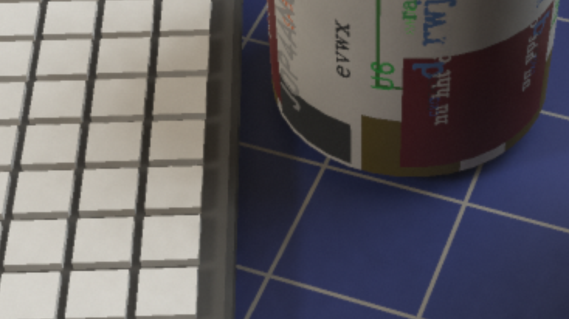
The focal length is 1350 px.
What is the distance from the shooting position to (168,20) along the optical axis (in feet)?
1.46

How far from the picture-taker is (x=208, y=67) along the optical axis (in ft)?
1.42

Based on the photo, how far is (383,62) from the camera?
37.5 cm

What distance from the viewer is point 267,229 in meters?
0.41

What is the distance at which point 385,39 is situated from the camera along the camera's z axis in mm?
368
